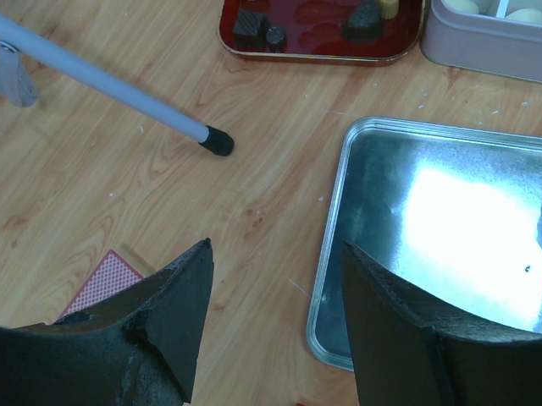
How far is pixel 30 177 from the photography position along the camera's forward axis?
34.6cm

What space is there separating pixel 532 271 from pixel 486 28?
168 millimetres

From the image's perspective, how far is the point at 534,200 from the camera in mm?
253

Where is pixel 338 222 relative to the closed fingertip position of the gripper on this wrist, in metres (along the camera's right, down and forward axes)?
(0.049, -0.004, 0.128)

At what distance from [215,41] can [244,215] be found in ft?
0.545

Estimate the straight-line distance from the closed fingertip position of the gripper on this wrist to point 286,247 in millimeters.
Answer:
136

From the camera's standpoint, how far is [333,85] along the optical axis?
0.997 feet

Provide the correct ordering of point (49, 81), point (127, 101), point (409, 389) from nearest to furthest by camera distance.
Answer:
1. point (409, 389)
2. point (127, 101)
3. point (49, 81)

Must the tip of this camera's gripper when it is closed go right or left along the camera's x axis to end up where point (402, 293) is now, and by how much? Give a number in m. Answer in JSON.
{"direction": "right", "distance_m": 0.031}

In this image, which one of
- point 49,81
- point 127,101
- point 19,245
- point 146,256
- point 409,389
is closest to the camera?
point 409,389

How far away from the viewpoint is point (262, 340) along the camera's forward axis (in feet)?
0.896

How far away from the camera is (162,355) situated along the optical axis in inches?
3.26

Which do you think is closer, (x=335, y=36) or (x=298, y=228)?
(x=298, y=228)

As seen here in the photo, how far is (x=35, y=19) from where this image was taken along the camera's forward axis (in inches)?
15.16

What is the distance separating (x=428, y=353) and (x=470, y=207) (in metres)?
0.231

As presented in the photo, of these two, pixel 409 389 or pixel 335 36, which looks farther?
pixel 335 36

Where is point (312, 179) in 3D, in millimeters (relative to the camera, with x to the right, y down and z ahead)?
(33, -18, 291)

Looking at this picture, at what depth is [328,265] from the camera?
272 mm

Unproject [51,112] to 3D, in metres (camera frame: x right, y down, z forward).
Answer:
(-0.212, -0.088, 0.356)

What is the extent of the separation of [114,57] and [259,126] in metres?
0.166

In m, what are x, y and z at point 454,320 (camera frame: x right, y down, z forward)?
(0.038, 0.024, 0.073)

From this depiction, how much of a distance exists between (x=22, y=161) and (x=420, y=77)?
0.367 m

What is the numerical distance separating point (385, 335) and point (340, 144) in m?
0.222

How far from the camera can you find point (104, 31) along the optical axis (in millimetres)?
364

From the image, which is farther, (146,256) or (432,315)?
(146,256)

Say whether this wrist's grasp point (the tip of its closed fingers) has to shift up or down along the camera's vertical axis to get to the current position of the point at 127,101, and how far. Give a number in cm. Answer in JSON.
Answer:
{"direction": "up", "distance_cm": 8.6}

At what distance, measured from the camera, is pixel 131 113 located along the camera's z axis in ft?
1.109
